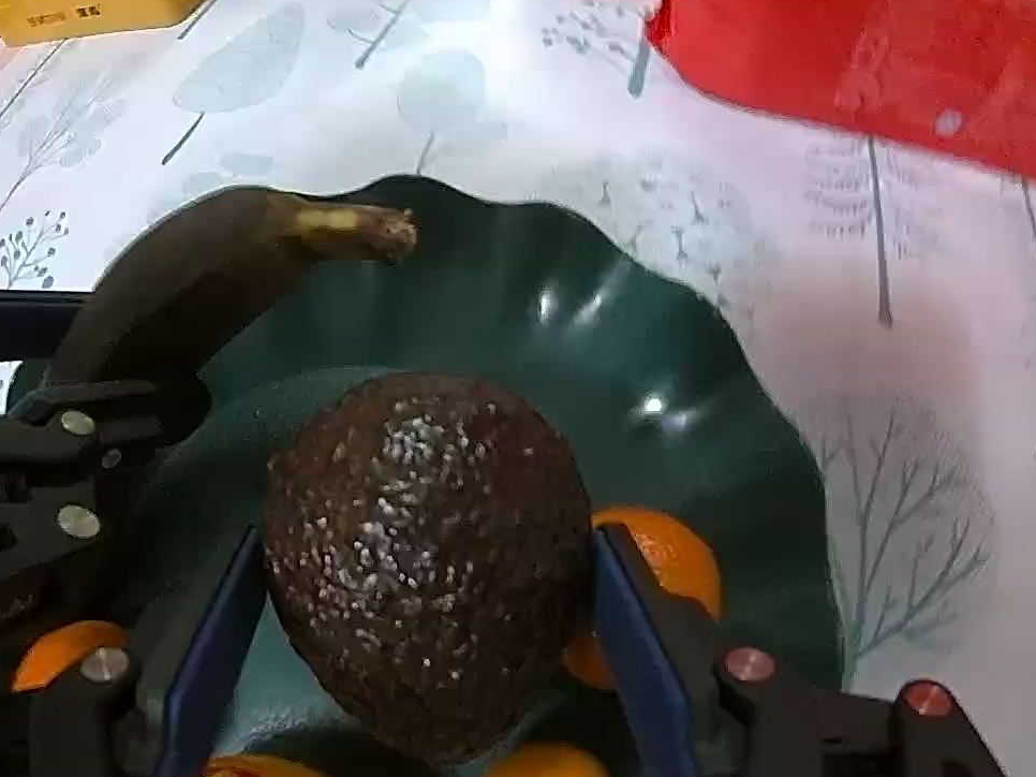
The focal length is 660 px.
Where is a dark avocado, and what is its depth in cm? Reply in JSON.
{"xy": [424, 508], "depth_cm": 10.1}
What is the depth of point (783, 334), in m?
0.176
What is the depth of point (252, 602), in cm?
10.9
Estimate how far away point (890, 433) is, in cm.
15.6
